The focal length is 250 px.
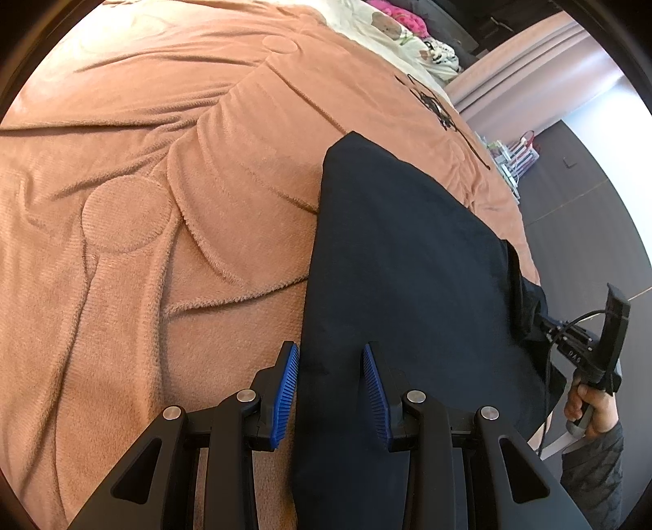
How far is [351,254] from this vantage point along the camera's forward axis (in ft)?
0.459

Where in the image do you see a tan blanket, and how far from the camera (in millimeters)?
[162,203], 103 millimeters

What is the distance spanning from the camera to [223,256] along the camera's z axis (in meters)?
0.113

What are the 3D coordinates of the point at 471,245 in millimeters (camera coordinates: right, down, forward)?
(145, -37, 219)

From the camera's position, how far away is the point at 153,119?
0.350 ft

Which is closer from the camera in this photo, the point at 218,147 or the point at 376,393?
the point at 376,393

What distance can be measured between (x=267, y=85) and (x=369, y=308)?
0.765ft

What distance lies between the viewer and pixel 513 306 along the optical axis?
22.9cm

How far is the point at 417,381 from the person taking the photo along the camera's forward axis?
13.7 centimetres

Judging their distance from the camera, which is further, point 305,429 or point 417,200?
point 417,200

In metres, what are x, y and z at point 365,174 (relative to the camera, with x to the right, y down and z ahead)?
(0.028, -0.078, 0.168)

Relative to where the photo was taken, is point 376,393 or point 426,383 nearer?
point 376,393

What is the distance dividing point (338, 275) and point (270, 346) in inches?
1.98

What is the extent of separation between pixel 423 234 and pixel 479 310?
0.091 metres

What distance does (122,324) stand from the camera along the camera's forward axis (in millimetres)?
77

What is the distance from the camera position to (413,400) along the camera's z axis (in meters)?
0.069

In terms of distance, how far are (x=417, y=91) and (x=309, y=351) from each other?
2.103ft

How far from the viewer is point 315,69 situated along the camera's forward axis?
0.244 meters
